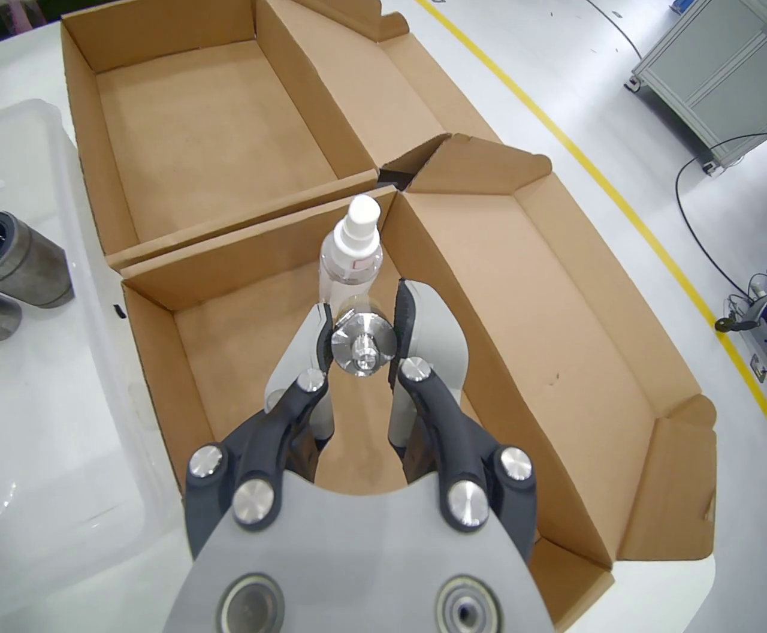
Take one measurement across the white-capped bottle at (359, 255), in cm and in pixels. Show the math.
True size ~ 3.9 cm
Edges: (320, 255), (382, 255)
Size in pixels = 382 - 320 = 62 px
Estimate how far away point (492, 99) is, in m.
1.45
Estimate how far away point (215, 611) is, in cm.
4.2
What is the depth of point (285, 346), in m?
0.25
